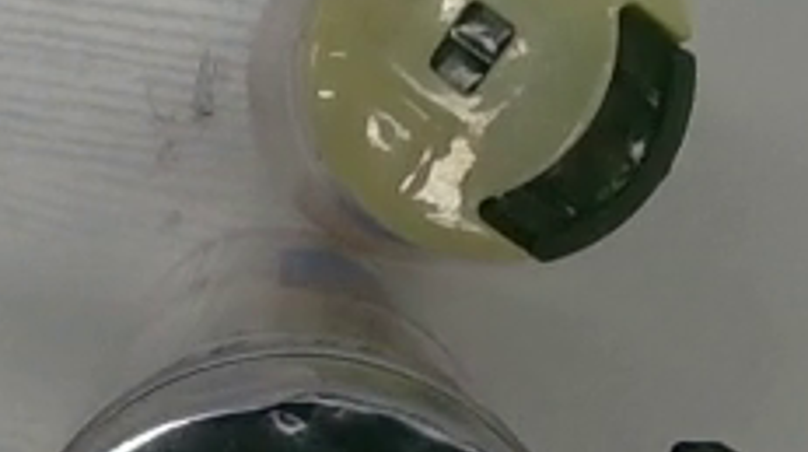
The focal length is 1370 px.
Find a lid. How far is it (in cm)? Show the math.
Location: (498, 22)
Opposite edges: (306, 63), (690, 63)
Apparent span = 690 - 306 = 384 px
Physical span: about 4.5 cm
Depth = focal length * physical span / apparent span = 1370 * 4.5 / 384 = 16.1 cm
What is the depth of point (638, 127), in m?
0.162
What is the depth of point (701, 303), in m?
0.272
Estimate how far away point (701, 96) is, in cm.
26.7
